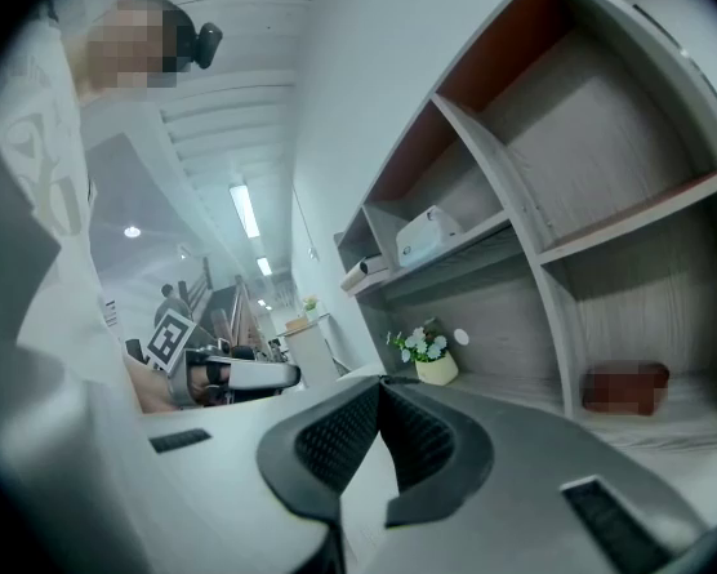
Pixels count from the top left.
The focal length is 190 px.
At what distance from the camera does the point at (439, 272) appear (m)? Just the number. 0.479
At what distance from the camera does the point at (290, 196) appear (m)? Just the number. 2.364
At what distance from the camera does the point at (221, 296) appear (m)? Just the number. 3.585
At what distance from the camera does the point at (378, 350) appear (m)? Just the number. 0.734
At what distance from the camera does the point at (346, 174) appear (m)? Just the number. 0.809
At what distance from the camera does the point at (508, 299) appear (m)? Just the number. 0.331
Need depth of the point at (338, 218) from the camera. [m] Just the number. 1.049
